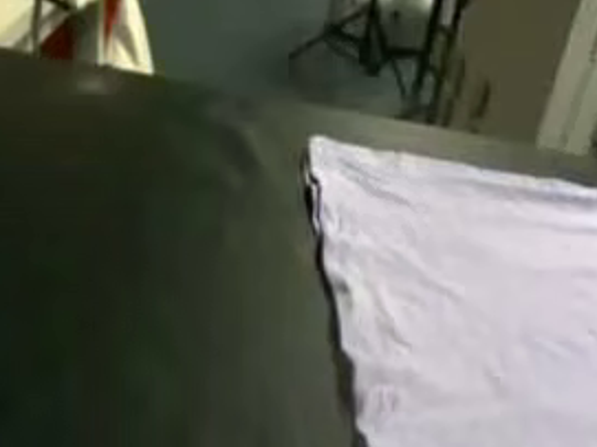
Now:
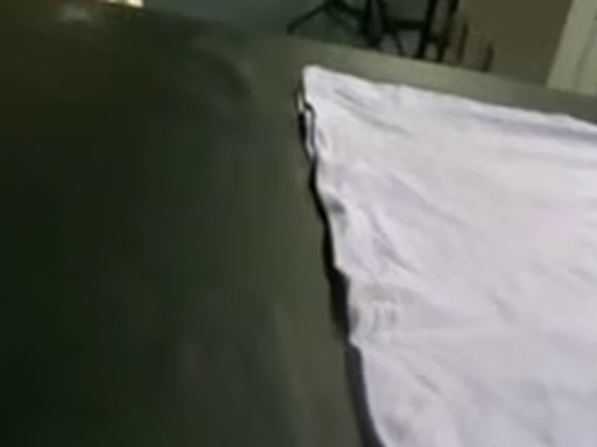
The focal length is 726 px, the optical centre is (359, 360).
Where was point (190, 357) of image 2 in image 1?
[209, 443]
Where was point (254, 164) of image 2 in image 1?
[263, 240]
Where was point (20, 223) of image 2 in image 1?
[49, 310]
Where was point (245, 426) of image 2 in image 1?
out of view
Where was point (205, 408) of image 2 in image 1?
out of view
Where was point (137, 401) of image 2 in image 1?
out of view
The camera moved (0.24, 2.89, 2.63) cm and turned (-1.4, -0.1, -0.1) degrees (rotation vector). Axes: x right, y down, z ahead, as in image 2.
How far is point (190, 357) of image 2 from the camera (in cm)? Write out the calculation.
Match in image 1: (209, 443)
Lens distortion: small
Without the rotation = (209, 443) rotated by (1.4, 0.1, 0.1) degrees = (211, 425)
Parallax in y = 425 - 357 = 68 px
Pixels from centre = 425 - 360 = 65 px
Depth = (focal length * move down - pixels from centre * move ahead) / parallax = (726 * 2.89 - 65 * 2.63) / 68 = (2098.14 - 170.95) / 68 = 1927.19 / 68 = 28.3 cm
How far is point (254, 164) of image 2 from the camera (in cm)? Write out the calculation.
Match in image 1: (263, 240)
Lens distortion: small
Without the rotation = (263, 240) rotated by (1.4, 0.1, 0.1) degrees = (264, 222)
Parallax in y = 222 - 164 = 58 px
Pixels from centre = 222 - 360 = -138 px
Depth = (focal length * move down - pixels from centre * move ahead) / parallax = (726 * 2.89 - (-138) * 2.63) / 58 = (2098.14 - (-362.94)) / 58 = 2461.08 / 58 = 42.4 cm
